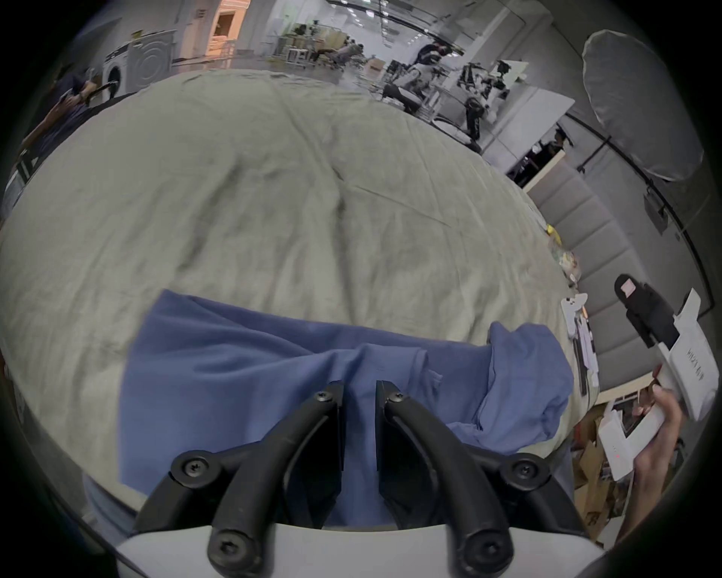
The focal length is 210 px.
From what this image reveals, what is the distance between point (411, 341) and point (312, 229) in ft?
0.448

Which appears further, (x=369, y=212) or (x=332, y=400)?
(x=369, y=212)

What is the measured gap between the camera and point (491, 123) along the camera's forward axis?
235.4 cm

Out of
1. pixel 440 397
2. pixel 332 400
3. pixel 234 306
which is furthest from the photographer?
pixel 440 397

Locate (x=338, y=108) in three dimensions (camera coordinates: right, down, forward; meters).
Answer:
(-0.057, -0.459, 0.416)

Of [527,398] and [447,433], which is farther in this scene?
[527,398]

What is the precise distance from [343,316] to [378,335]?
0.032 m

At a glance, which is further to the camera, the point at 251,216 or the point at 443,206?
the point at 443,206

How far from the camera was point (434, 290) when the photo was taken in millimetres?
225

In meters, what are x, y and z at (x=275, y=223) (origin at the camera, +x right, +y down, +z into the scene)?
(-0.081, -0.062, 0.184)

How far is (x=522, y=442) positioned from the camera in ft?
0.449

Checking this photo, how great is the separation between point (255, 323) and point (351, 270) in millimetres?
95

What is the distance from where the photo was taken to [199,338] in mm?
113

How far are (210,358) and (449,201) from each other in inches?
16.28

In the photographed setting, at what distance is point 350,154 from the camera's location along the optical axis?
0.299 metres

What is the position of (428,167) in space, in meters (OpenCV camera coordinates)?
(0.148, -0.267, 0.405)

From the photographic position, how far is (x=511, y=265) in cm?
35.5

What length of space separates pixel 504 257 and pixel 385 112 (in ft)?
1.987

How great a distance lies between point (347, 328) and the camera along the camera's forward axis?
157 mm

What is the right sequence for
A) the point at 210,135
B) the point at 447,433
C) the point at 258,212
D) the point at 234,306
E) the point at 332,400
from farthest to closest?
the point at 210,135 → the point at 258,212 → the point at 234,306 → the point at 332,400 → the point at 447,433

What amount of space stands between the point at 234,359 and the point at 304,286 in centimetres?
7.8

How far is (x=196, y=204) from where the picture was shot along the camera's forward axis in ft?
0.518

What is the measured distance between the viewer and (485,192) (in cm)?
51.5
